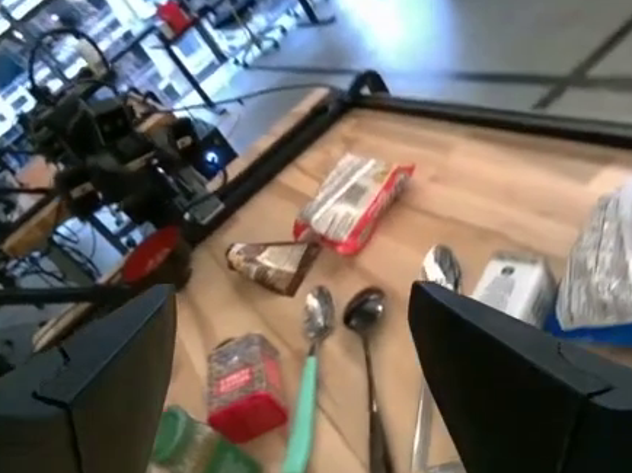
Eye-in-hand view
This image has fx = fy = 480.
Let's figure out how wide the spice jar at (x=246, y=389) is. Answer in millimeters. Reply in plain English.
The spice jar at (x=246, y=389) has a width of 68 millimeters.
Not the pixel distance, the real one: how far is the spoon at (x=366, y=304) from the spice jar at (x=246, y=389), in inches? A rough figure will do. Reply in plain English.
Straight-line distance, the spoon at (x=366, y=304) to the spice jar at (x=246, y=389): 5 inches.
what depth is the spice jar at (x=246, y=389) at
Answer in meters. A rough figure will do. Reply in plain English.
The camera sees the spice jar at (x=246, y=389) at a depth of 0.42 meters.
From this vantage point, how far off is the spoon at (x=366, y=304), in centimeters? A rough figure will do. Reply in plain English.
In camera coordinates, the spoon at (x=366, y=304) has a depth of 46 centimeters.
